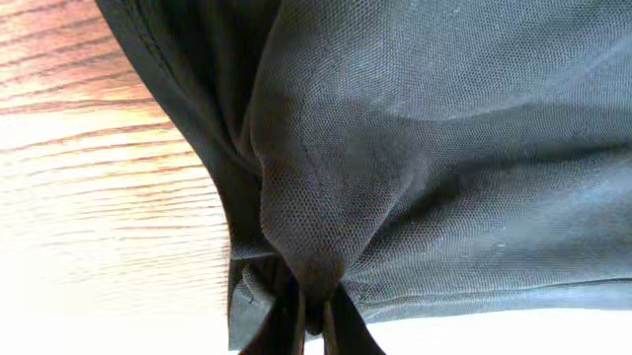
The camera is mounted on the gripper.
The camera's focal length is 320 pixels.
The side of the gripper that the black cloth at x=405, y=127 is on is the right.
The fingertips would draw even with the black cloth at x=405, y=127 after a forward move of 4 centimeters.
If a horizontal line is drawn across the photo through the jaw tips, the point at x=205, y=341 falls below it.
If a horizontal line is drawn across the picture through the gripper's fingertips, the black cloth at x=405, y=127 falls above it.
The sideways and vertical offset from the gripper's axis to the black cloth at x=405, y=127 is 3 centimeters right and 4 centimeters up.
